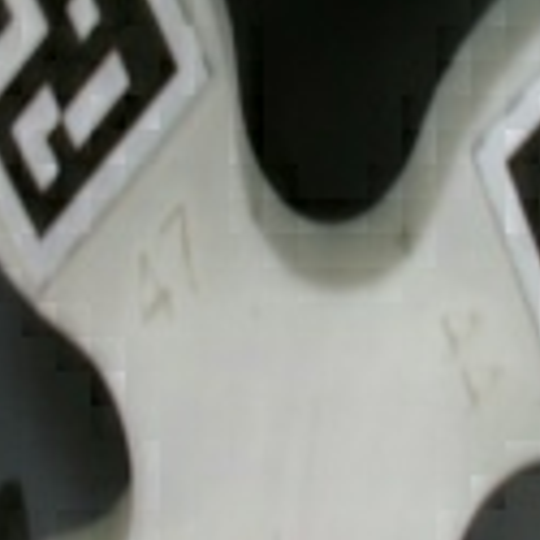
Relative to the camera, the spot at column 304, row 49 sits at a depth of 11 centimeters.
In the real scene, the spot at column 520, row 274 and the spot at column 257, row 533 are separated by 4 centimeters, point to point.
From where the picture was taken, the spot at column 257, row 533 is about 9 centimeters away.
